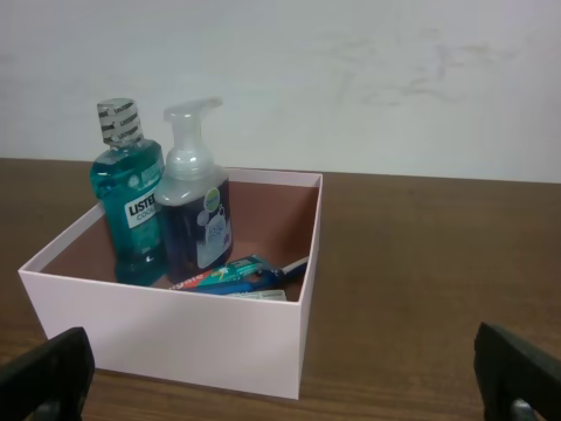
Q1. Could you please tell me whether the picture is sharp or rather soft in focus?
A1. Fairly clear, slightly soft

Q2. the mouthwash at column 132, row 200 or the spot at pixel column 286, row 260 nearer to camera
A2. Closer: the mouthwash at column 132, row 200

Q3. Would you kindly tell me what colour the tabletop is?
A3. Dark brown

Q4. Is the spot at pixel column 397, row 18 in excess of 30 cm from the lens?
A4. Yep.

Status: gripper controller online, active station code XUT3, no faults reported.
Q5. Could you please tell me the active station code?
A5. The active station code is XUT3.

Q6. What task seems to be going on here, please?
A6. The gripper seems to be packing toiletries into a box or taking them out.

Q7. Distance from camera to the spot at pixel column 166, row 270: does it exceed 20 cm?
A7. Yep.

Q8. Camera distance of the spot at pixel column 438, row 90 (cm)?
A8. Its depth is about 54.8 cm.

